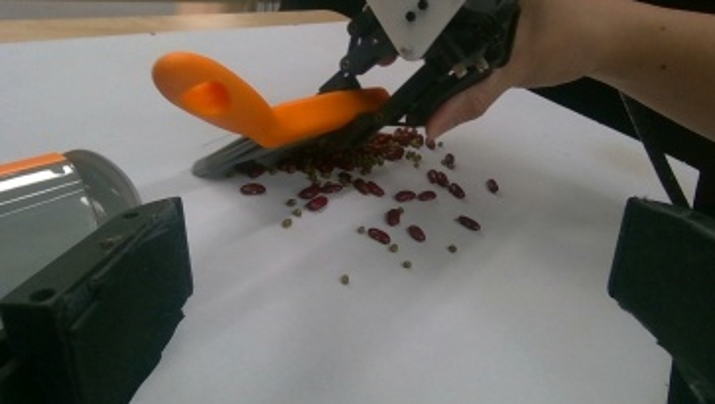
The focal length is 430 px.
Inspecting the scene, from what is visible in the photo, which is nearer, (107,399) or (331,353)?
(107,399)

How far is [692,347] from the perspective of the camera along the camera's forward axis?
0.072 metres

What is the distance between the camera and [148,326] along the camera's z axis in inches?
2.91

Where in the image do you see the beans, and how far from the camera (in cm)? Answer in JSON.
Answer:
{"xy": [375, 188], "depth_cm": 30.1}

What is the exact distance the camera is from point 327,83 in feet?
0.910

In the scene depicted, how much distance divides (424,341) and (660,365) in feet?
0.460

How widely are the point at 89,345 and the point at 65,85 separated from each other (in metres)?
0.323

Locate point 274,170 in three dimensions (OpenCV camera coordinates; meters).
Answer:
(-0.056, -0.021, 0.291)

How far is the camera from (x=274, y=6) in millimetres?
1750

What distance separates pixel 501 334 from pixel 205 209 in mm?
177

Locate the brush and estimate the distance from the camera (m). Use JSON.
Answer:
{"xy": [262, 117], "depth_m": 0.214}

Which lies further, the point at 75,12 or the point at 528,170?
the point at 75,12

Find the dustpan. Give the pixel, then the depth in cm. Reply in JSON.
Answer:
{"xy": [225, 99], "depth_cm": 18.6}

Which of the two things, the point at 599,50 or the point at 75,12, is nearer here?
the point at 599,50

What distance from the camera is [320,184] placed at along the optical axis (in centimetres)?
29.3

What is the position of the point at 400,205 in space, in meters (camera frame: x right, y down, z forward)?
(0.030, 0.003, 0.297)

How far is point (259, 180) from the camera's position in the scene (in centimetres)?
28.0

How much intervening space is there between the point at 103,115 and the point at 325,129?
0.524 ft

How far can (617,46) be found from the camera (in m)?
0.264

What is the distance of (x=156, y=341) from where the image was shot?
76 mm
